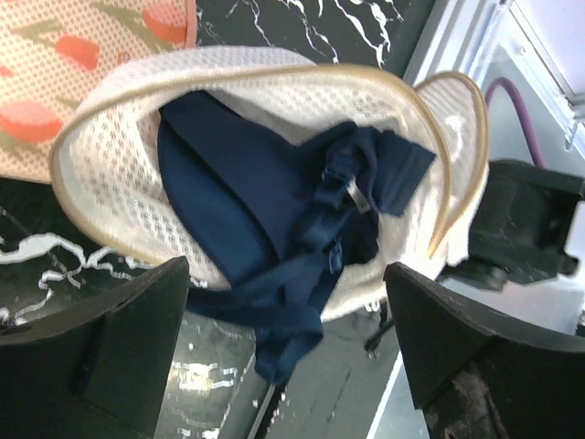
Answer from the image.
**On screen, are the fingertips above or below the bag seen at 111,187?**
below

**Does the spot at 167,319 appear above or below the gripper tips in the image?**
below

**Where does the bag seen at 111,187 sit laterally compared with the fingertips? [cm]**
8.0 cm to the left

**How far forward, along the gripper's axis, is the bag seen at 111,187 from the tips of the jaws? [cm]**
3.2 cm

